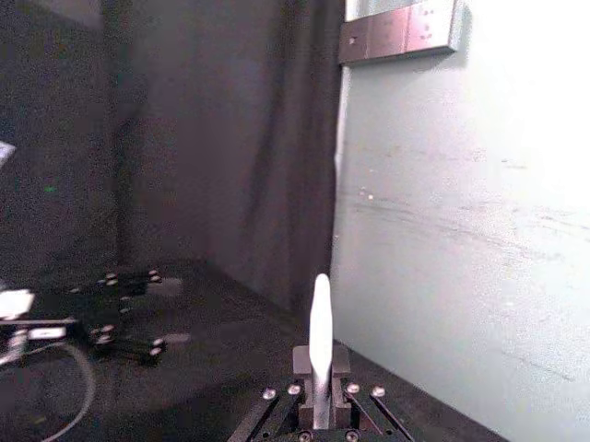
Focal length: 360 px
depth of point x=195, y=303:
0.621 m
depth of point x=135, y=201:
0.751 m
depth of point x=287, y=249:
0.911 m
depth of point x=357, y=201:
0.863 m
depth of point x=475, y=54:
0.643 m
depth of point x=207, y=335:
0.516 m
